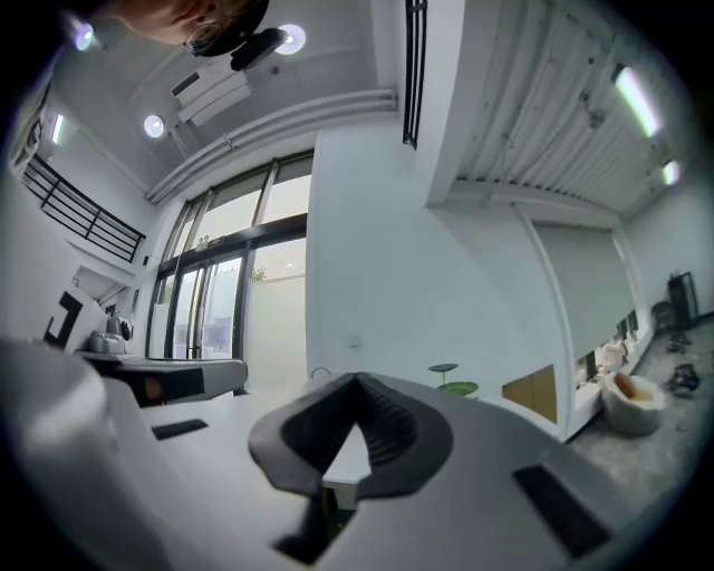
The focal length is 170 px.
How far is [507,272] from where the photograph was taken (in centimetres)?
121.6

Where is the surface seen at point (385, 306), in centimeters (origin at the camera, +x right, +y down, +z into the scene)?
(20.3, 14.1, 124.5)

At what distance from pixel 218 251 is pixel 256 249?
67.0cm

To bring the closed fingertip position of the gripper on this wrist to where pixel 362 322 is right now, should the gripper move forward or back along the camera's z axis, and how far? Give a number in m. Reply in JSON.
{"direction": "forward", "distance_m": 1.120}

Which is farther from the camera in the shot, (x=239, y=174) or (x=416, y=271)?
(x=239, y=174)

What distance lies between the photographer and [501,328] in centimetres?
108.2

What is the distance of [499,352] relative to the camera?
1.027 meters

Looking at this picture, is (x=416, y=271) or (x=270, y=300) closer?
(x=416, y=271)

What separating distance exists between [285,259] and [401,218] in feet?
4.490

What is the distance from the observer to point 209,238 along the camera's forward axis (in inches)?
84.80

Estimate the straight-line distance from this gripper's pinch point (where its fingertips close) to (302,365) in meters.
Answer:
1.595

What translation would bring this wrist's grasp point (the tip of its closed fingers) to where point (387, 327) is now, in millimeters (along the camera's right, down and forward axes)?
(220, 238, 1088)

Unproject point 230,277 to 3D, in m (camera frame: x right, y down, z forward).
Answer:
(-1.689, -0.136, 1.904)

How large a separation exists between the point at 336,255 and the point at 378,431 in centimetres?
140.9

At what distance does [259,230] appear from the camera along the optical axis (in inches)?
76.85

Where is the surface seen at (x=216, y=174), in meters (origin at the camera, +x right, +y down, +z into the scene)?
(-3.093, -2.474, 2.607)

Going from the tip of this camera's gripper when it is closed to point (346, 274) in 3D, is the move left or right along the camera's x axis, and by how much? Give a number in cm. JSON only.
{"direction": "left", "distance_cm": 9.1}

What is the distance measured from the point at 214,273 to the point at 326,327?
201.6 cm

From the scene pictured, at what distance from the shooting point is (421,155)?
1.273m

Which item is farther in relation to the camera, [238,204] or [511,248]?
[238,204]

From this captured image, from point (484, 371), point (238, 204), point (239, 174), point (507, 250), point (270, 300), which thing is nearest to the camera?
point (484, 371)

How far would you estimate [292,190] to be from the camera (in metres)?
2.324

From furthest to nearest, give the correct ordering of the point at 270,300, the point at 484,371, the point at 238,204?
the point at 238,204, the point at 270,300, the point at 484,371

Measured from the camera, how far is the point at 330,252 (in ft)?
4.740

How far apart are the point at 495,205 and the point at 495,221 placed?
0.261 meters

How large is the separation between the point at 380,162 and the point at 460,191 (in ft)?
3.376

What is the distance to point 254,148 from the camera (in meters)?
2.407
